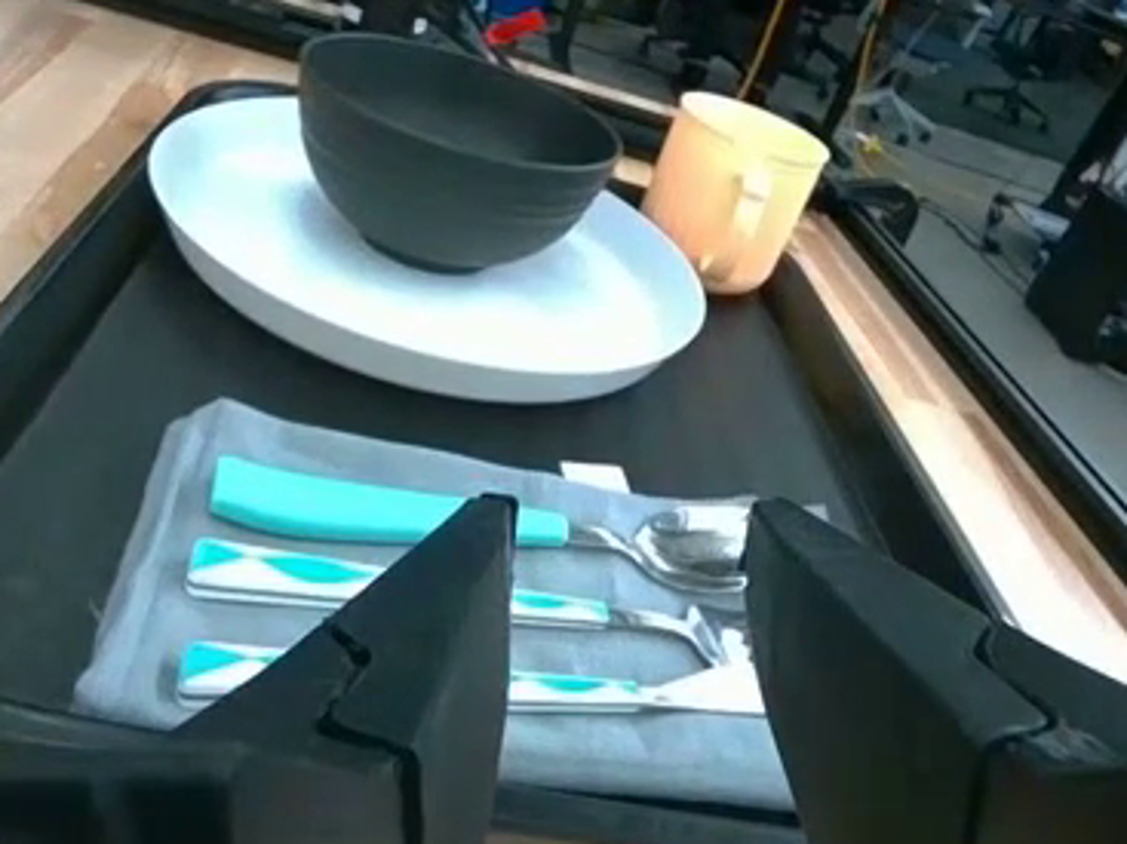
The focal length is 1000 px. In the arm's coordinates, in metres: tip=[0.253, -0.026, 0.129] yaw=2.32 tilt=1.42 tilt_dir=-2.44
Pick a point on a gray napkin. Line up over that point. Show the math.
Gray napkin: pixel (158, 572)
Where the gripper would land: below the picture
Gap right in the picture ≈ -0.085 m
Gap up in the picture ≈ 0.129 m
Picture right, in the arm's axes = (cos(yaw), sin(yaw)) = (cos(2.32), sin(2.32)) = (-0.681, 0.732)
Picture up, in the arm's axes = (-sin(yaw), cos(yaw)) = (-0.732, -0.681)
Move = gap right × picture right + gap up × picture up = -0.085 × (-0.681, 0.732) + 0.129 × (-0.732, -0.681) = (-0.037, -0.150) m
Goal = tip + move = (0.253, -0.026) + (-0.037, -0.150) = (0.216, -0.176) m
Length of the move = √((-0.037)² + (-0.150)²) = 0.154 m
Lined up already (within 0.02 m)? 0.154 ≥ 0.02, so no
